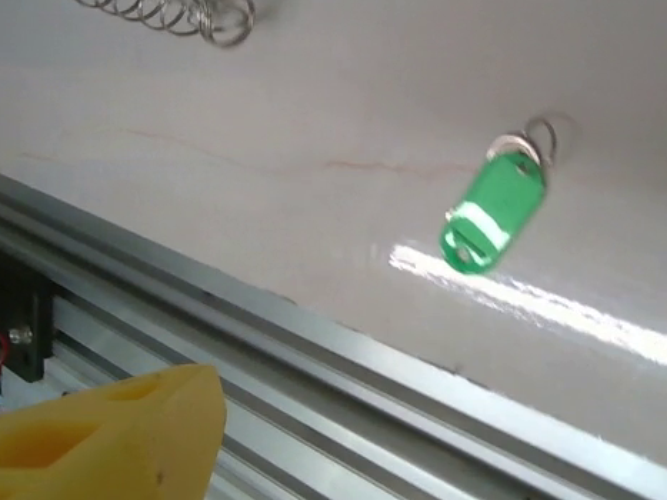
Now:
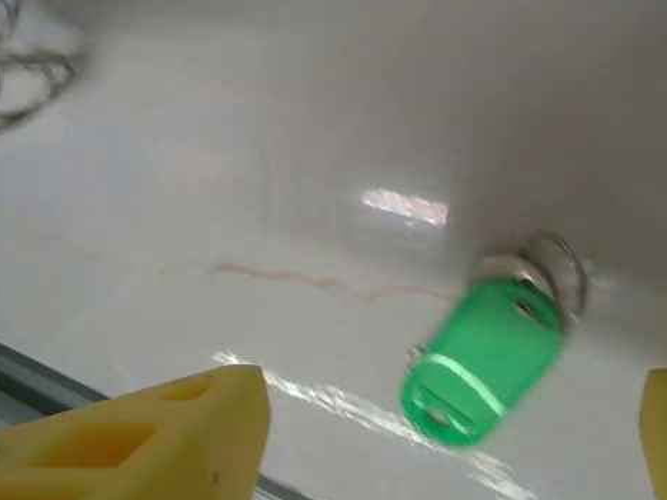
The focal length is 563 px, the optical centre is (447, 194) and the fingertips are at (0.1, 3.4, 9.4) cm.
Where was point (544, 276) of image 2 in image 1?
[533, 148]
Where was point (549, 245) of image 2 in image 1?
[538, 125]
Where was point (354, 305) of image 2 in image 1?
[417, 182]
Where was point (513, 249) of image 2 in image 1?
[515, 132]
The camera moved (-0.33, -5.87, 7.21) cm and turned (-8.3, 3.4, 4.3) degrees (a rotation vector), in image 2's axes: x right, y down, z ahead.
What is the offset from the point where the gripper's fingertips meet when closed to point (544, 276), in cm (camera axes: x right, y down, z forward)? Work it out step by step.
Match in image 1: (533, 148)
Lens distortion: small
Without the rotation = (533, 148) rotated by (8.3, -3.4, -4.3) degrees = (494, 60)
Shift in y = 60 − 276 = -216 px
Pixels from centre = 60 − 194 = -134 px
Depth = (focal length × move down − pixels from centre × move ahead) ÷ shift = (563 × (-5.87) − (-134) × 7.21) ÷ (-216) = (-3304.81 − (-966.14)) ÷ (-216) = -2338.67 ÷ (-216) = 10.8 cm
Right of the camera = (x − centre x) × depth ÷ focal length = (544 − 447) × 10.8 ÷ 563 = 1.9 cm
Down from the camera = (y − centre y) × depth ÷ focal length = (276 − 194) × 10.8 ÷ 563 = 1.6 cm
From the fingertips = (right, down, depth) − fingertips = (1.9, 1.6, 10.8) − (0.1, 3.4, 9.4) = (1.8, -1.8, 1.4) cm
Is that point where the fingertips would close? no
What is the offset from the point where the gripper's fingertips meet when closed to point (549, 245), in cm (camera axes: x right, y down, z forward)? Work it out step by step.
Match in image 1: (538, 125)
Lens distortion: small
Without the rotation = (538, 125) rotated by (8.3, -3.4, -4.3) degrees = (498, 35)
Shift in y = 35 − 245 = -210 px
Pixels from centre = 35 − 194 = -159 px
Depth = (focal length × move down − pixels from centre × move ahead) ÷ shift = (563 × (-5.87) − (-159) × 7.21) ÷ (-210) = (-3304.81 − (-1146.39)) ÷ (-210) = -2158.42 ÷ (-210) = 10.3 cm
Right of the camera = (x − centre x) × depth ÷ focal length = (549 − 447) × 10.3 ÷ 563 = 1.9 cm
Down from the camera = (y − centre y) × depth ÷ focal length = (245 − 194) × 10.3 ÷ 563 = 0.9 cm
From the fingertips = (right, down, depth) − fingertips = (1.9, 0.9, 10.3) − (0.1, 3.4, 9.4) = (1.8, -2.5, 0.9) cm
Is that point where the fingertips would close? no
